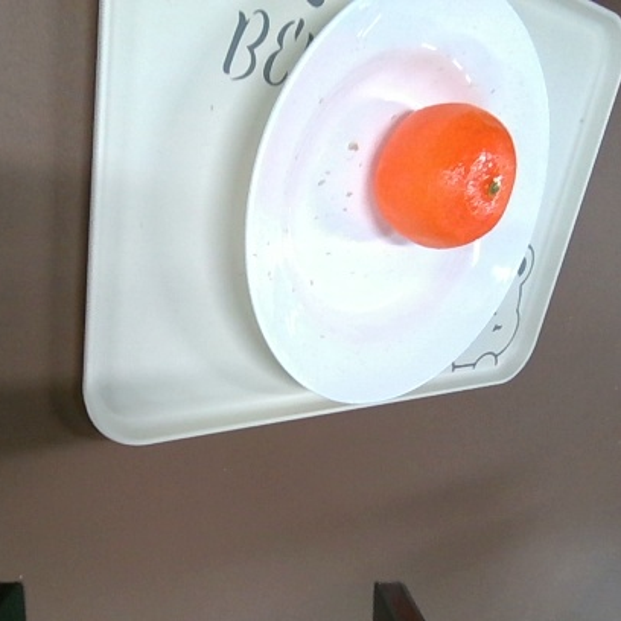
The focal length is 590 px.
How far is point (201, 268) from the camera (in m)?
0.31
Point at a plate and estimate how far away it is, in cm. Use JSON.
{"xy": [363, 311], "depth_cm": 37.3}
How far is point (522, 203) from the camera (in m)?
0.40
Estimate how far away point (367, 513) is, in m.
0.48
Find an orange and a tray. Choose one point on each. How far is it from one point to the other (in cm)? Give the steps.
Orange: at (448, 159), depth ≈ 29.7 cm
Tray: at (180, 364), depth ≈ 32.3 cm
Difference across the image ≈ 17.2 cm
Depth difference = 32.3 − 29.7 = 2.6 cm
Total distance = √(difference across the image² + depth difference²) = √(17.2² + 2.6²) = 17.4 cm
